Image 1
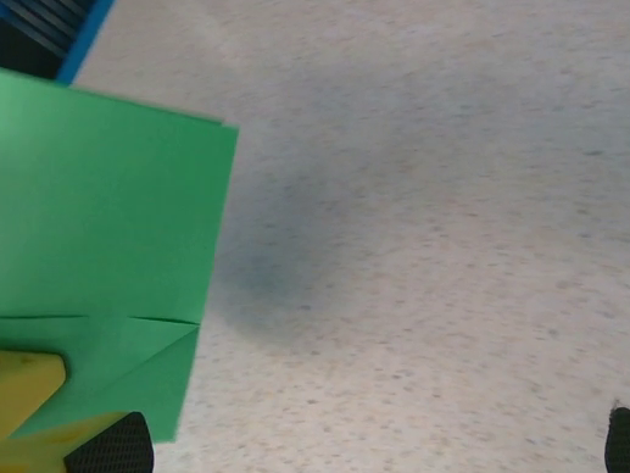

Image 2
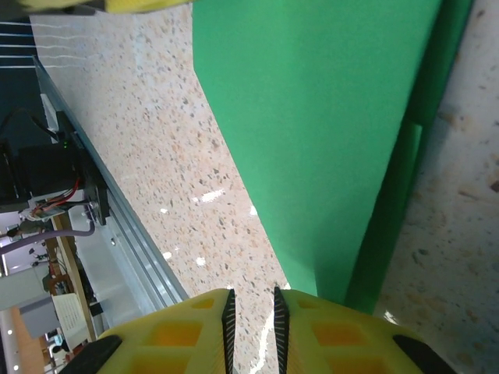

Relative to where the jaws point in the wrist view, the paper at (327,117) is 5.4 cm up.
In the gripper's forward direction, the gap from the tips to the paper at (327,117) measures 1.4 cm.
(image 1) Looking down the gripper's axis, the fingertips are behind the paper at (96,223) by 12.4 cm.
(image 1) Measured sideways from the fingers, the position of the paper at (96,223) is 12.3 cm to the left.
